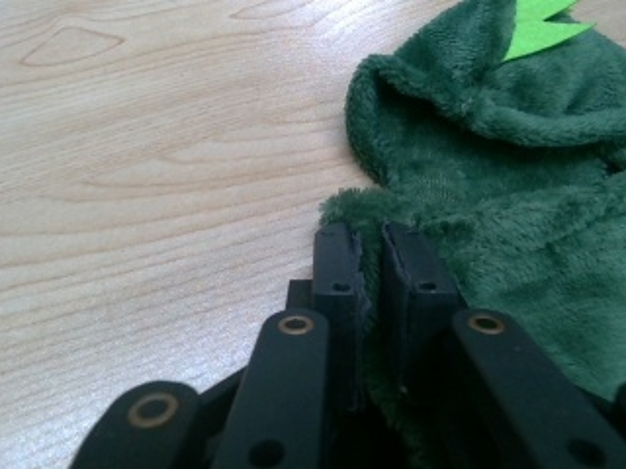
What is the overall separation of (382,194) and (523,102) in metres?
0.051

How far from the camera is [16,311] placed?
10.3 cm

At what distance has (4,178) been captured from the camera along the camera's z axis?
4.60 inches

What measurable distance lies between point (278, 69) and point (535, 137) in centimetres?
8.3

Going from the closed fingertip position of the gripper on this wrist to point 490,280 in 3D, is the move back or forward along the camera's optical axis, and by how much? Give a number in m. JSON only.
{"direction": "back", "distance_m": 0.023}

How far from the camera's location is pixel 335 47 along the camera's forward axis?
148 mm

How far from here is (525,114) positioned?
0.344 feet

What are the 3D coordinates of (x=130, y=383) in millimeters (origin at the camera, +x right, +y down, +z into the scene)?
(-42, 34, 98)

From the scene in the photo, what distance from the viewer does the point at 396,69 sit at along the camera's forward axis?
116 mm

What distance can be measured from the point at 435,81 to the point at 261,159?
0.054 meters

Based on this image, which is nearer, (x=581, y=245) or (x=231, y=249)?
(x=581, y=245)

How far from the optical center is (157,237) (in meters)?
0.114

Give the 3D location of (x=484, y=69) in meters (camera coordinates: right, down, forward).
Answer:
(0.050, -0.048, 0.122)

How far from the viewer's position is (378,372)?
0.084 meters

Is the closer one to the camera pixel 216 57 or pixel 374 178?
pixel 374 178

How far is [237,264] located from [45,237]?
5.0cm

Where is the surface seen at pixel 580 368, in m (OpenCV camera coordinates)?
(0.053, 0.026, 0.082)

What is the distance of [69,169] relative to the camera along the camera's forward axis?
0.393 feet

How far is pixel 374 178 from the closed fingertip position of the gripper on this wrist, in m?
0.025

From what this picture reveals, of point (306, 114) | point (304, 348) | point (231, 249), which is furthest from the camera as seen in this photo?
point (306, 114)

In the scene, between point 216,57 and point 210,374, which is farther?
point 216,57

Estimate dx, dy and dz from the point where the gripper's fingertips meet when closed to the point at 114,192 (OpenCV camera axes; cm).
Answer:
(-6.7, -1.9, 0.5)

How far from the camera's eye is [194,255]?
0.112m

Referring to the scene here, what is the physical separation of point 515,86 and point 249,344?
4.07 inches

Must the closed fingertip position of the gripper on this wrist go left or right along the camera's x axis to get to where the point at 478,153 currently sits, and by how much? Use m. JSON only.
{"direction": "right", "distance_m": 0.031}

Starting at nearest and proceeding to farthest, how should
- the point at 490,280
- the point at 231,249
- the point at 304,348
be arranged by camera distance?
the point at 304,348, the point at 490,280, the point at 231,249

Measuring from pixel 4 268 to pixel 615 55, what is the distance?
0.173 meters
